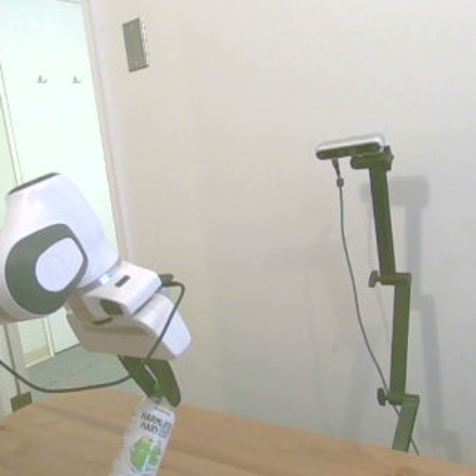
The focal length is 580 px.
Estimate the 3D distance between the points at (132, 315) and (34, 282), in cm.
12.9
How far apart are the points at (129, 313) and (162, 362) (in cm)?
12.2
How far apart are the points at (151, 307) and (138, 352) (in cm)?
8.4
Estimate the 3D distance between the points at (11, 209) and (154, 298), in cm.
19.1
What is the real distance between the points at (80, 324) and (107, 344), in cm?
5.0
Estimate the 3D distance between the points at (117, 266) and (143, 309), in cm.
6.6
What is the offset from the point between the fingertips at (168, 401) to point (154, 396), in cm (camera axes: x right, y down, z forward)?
-1.9, -0.6, 0.0
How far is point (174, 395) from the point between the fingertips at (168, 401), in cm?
2.7
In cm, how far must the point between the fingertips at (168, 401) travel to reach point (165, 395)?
3.2
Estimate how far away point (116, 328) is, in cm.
74.7
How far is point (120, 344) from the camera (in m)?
0.76
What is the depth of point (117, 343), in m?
0.76
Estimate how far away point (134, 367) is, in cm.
79.4
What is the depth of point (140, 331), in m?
0.71
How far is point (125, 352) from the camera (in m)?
0.77
